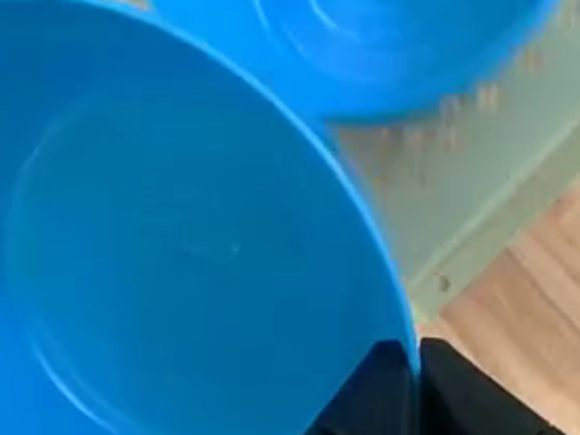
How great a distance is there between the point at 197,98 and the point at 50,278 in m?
0.058

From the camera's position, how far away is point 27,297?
6.28 inches

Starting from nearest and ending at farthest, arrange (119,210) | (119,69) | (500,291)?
1. (119,69)
2. (119,210)
3. (500,291)

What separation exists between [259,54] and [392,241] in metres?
0.067

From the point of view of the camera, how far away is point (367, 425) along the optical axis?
0.235 ft

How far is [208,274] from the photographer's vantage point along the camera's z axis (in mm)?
149

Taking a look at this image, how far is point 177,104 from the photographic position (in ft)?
0.440

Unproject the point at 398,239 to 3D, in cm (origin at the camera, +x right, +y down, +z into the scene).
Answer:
(3.4, 0.7, 20.4)

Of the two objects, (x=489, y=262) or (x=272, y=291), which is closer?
(x=272, y=291)

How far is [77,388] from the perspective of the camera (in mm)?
161

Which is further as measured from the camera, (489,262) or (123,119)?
(489,262)

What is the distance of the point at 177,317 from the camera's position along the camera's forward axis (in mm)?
153

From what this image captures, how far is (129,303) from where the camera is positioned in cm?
15.5

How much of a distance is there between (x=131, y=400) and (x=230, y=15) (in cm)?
10.5

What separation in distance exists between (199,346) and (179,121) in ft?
0.166

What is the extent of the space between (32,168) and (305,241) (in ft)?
0.200

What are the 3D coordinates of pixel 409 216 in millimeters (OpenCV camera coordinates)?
(37, 0, 203)

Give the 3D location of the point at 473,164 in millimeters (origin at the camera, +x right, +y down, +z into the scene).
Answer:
(55, -16, 196)

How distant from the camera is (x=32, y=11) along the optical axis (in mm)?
108

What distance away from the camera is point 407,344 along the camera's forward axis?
95 millimetres

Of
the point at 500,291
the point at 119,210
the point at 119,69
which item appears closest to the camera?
the point at 119,69

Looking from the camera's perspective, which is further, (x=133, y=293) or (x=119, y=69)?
(x=133, y=293)

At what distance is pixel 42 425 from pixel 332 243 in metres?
0.080
